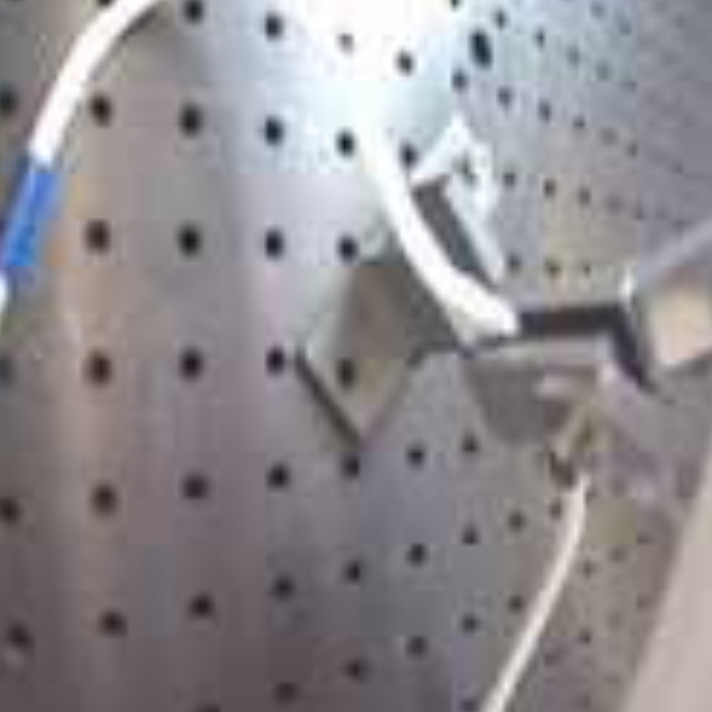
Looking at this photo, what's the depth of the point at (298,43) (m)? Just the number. 0.17
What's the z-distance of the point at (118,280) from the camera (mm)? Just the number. 143
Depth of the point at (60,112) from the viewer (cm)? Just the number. 13
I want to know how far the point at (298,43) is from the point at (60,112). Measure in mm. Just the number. 73
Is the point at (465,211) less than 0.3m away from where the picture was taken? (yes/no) yes
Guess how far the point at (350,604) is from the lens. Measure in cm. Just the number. 18
